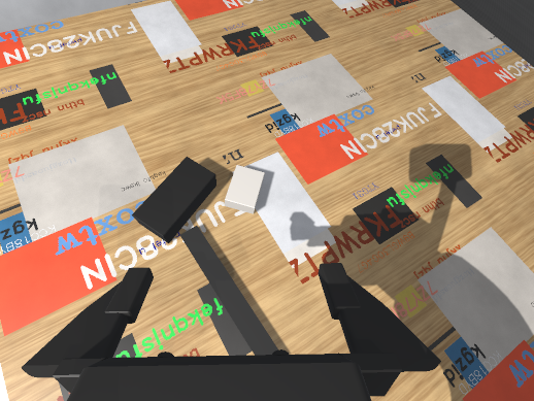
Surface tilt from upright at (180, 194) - 90 deg
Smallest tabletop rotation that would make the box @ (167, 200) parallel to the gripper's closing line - 56 deg
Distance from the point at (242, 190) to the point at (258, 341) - 16.2cm
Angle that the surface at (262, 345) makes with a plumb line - 90 deg
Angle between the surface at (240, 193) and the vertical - 90 deg
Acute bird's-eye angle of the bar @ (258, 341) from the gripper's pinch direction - 56 deg
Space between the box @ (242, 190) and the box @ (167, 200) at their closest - 1.8cm
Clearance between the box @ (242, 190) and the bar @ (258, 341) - 4.1cm
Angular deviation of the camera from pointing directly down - 28 deg
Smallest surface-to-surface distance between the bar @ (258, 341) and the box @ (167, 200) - 0.6cm
